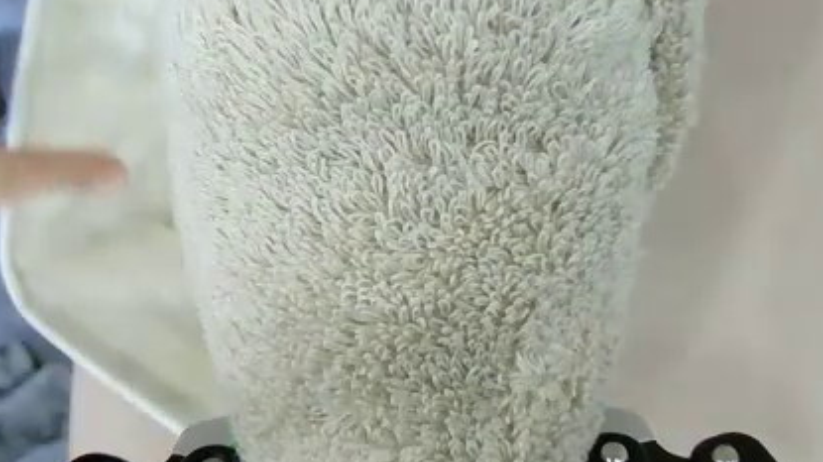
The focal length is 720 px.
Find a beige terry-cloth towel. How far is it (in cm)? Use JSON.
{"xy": [435, 18], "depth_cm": 7.7}
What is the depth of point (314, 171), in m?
0.08
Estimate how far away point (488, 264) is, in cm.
8.5
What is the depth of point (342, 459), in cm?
9.1
